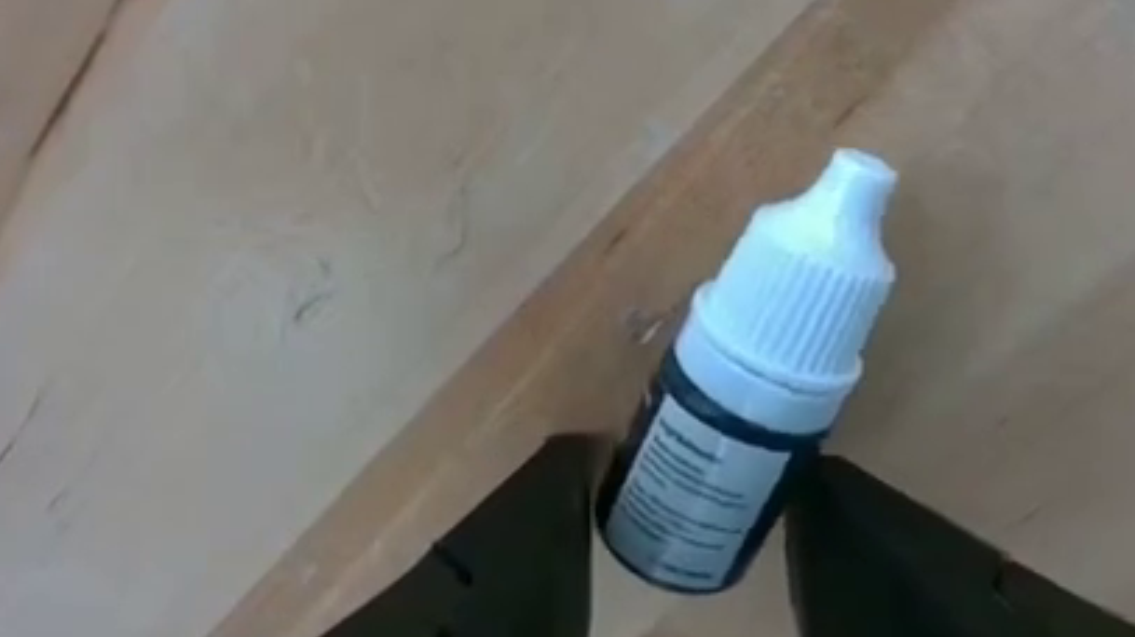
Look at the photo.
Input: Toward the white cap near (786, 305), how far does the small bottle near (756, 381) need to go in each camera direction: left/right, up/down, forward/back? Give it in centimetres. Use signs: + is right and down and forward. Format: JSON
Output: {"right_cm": 0.2, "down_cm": -0.7, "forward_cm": -0.3}
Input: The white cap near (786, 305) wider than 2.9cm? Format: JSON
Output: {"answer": false}
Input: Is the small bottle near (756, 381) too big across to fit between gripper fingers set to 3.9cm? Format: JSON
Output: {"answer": false}
